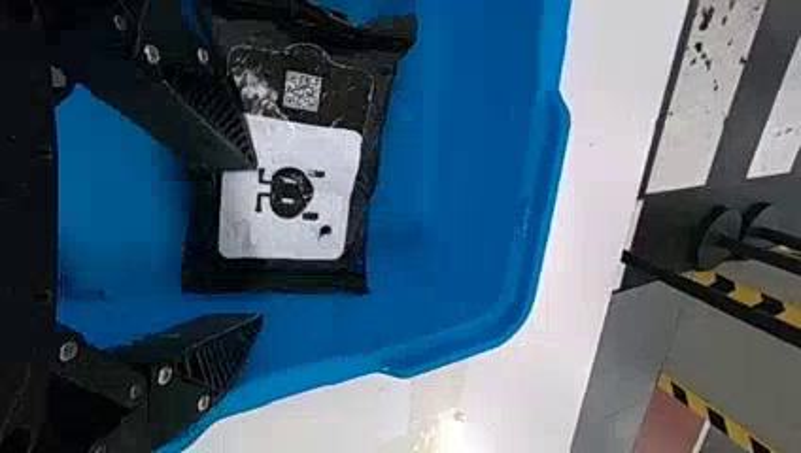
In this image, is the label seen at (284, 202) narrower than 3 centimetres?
nope
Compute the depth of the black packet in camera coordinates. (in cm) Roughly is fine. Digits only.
19
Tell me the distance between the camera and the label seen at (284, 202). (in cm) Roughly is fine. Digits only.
19
